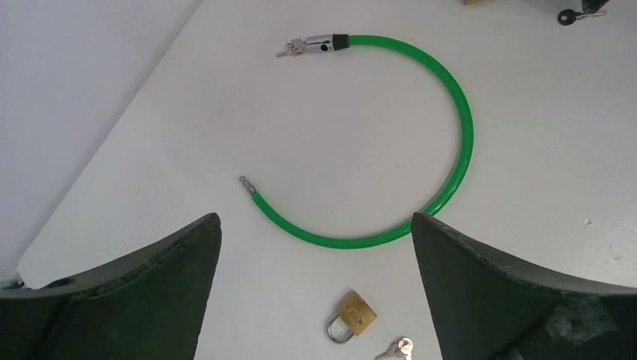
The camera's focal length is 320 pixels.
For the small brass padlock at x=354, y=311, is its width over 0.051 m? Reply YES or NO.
NO.

